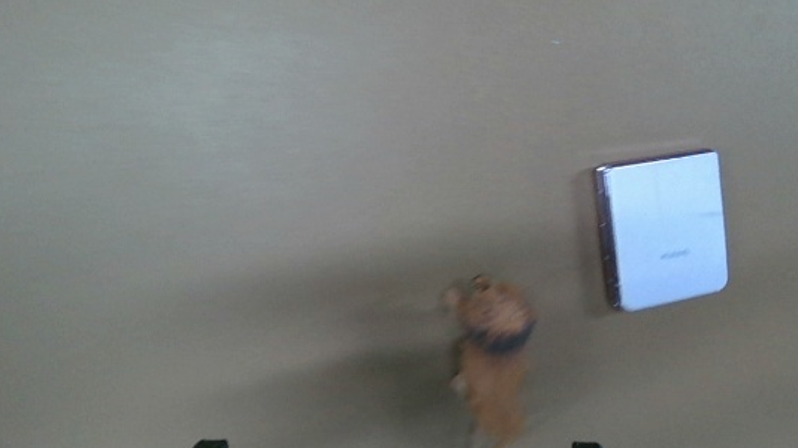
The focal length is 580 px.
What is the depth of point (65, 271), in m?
0.284
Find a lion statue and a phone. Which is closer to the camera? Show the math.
Lion statue: at (493, 366), depth ≈ 29.3 cm
Phone: at (661, 232), depth ≈ 33.2 cm
Compare the depths: 29.3 < 33.2
Answer: lion statue
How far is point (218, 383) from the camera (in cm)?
30.4
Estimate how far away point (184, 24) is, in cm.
28.2
